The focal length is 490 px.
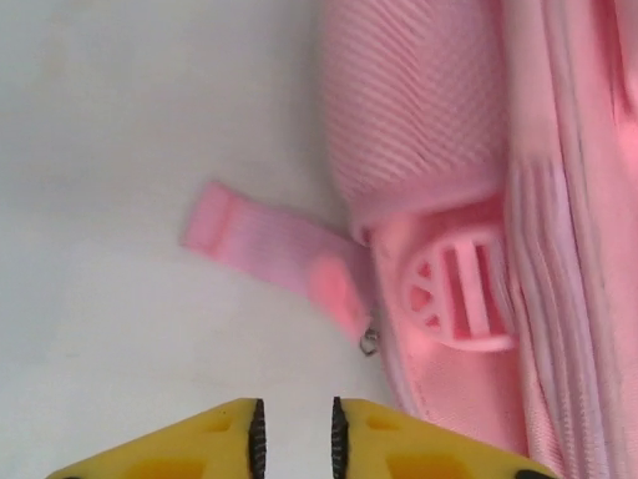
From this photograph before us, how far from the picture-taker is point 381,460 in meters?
0.069

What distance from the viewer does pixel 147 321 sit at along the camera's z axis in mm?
169

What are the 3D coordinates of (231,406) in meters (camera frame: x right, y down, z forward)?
(-0.016, 0.029, 0.086)

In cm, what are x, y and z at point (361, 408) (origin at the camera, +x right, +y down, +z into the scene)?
(0.7, 2.9, 8.5)

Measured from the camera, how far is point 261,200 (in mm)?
176

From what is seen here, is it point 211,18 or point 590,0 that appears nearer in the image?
point 590,0

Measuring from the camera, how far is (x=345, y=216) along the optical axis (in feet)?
0.585

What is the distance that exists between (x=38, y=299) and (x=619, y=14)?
0.196 meters

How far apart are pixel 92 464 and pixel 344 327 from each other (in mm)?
118

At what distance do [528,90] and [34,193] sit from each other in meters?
0.161

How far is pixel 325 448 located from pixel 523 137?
0.395 ft

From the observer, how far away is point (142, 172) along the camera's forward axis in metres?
0.172

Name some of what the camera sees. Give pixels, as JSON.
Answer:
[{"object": "pink plastic buckle", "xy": [459, 298]}, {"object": "mesh side pocket", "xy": [415, 80]}]

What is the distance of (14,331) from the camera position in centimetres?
16.4

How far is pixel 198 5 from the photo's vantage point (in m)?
0.178

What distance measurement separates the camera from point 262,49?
18.0 cm
